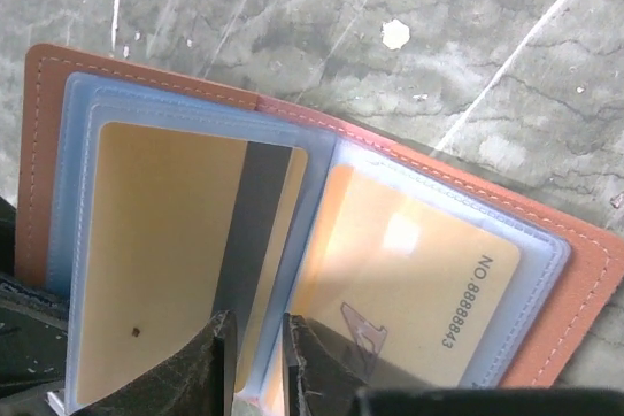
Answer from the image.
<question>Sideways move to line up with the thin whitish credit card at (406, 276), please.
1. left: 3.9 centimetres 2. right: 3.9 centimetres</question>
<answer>2. right: 3.9 centimetres</answer>
